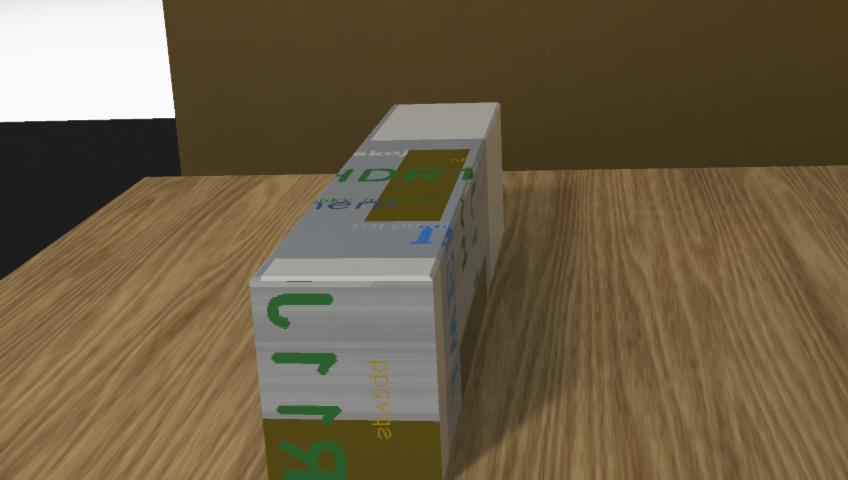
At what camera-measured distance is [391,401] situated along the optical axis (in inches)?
9.67

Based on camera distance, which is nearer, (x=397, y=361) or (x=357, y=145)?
(x=397, y=361)

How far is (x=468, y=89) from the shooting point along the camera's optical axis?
1.912 feet

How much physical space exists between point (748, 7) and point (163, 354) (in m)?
0.346

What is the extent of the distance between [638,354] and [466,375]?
1.91 inches

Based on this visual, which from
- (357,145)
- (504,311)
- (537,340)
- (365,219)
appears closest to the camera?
(365,219)

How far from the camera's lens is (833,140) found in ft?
1.863

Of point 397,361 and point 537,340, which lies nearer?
point 397,361

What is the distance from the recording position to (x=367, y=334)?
0.242 metres

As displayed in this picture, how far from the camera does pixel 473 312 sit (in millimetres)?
315

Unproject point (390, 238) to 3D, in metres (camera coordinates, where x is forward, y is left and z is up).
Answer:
(0.263, 0.007, 0.000)

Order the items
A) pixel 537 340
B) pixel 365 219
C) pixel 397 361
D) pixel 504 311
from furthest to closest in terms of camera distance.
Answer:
pixel 504 311
pixel 537 340
pixel 365 219
pixel 397 361

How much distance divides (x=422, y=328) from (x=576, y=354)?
8.6cm

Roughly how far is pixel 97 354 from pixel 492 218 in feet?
0.416

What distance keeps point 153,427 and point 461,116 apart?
155mm

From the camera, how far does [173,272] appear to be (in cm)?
39.8

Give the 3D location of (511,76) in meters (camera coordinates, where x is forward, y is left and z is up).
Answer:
(0.578, -0.042, 0.079)

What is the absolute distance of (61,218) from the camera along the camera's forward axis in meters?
3.410

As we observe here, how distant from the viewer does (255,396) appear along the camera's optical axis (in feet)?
0.982

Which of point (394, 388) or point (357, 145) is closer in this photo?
point (394, 388)

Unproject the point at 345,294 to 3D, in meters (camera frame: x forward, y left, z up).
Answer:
(0.240, 0.016, -0.011)

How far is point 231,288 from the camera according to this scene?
1.246ft

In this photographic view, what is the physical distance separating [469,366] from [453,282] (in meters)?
0.041
